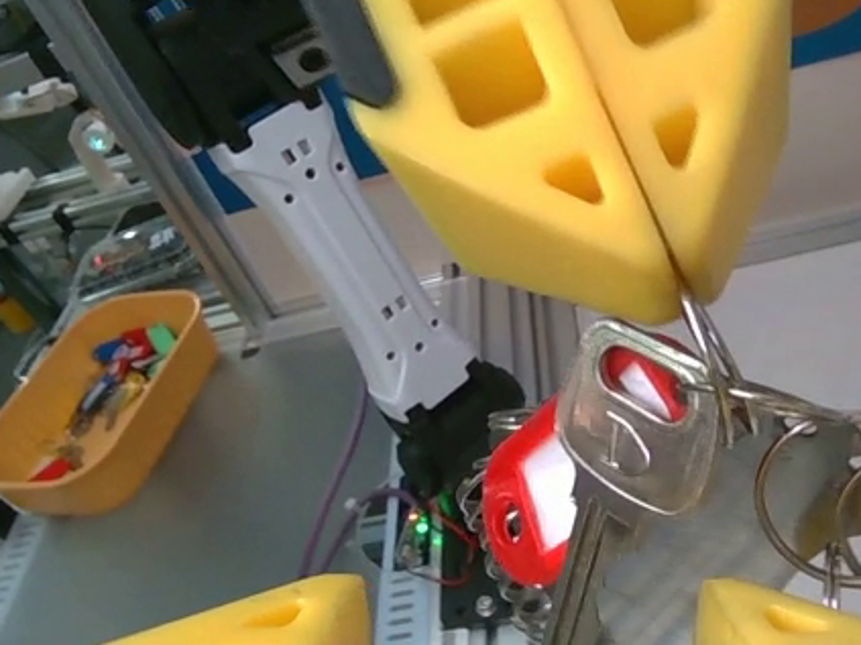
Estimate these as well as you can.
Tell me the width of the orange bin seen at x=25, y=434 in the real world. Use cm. 25.0
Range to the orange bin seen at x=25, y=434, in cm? 77.1
